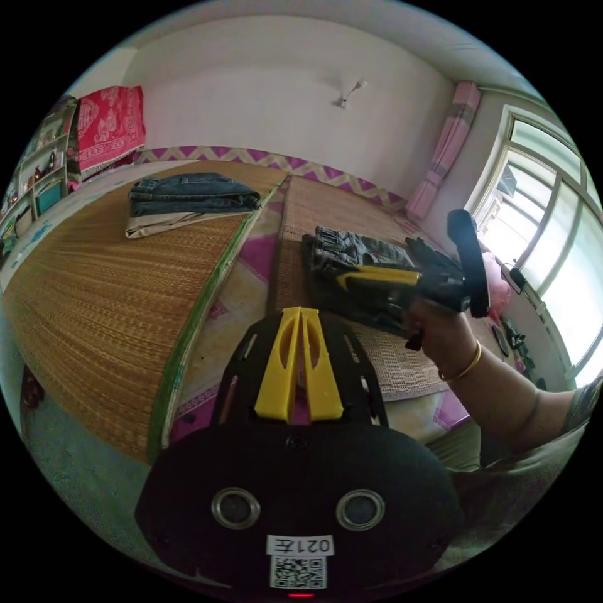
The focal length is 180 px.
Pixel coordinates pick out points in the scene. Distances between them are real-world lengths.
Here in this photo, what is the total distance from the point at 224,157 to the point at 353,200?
1.577 meters

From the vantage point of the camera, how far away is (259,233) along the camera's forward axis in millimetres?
530

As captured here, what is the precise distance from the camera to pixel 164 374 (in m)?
0.179

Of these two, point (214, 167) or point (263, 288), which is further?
point (214, 167)

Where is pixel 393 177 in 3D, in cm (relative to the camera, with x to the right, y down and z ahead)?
(115.3, -168.3, 178.4)

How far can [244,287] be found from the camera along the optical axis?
0.362m

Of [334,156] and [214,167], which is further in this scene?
[334,156]

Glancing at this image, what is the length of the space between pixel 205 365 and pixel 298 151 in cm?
232.3

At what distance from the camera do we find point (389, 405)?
0.269 m

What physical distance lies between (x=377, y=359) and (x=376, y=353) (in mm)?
13

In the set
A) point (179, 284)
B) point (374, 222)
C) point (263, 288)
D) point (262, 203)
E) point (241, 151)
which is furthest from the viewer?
point (241, 151)

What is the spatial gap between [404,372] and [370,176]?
2400 mm

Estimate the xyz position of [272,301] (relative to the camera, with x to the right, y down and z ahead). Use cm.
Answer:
(-6.4, -1.1, 34.8)

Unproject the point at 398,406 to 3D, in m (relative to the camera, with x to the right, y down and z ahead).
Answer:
(0.173, 0.184, 0.272)

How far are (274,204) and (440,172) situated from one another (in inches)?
84.97

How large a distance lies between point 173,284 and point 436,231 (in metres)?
2.414

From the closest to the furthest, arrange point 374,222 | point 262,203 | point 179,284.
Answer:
point 179,284, point 262,203, point 374,222

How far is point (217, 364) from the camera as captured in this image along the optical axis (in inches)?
9.42

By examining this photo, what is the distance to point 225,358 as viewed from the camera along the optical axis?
24.9 centimetres

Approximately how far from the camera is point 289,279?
15.63 inches

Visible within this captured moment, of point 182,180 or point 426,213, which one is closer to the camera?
point 182,180

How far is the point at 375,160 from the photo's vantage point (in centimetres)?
164.9

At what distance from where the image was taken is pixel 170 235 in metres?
0.367
